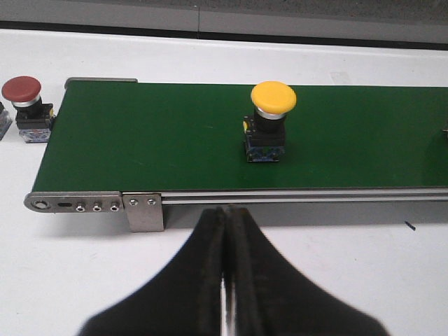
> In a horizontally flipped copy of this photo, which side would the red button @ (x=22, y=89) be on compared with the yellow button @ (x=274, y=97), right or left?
right
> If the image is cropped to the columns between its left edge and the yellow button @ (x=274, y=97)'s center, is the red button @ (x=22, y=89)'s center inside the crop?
yes
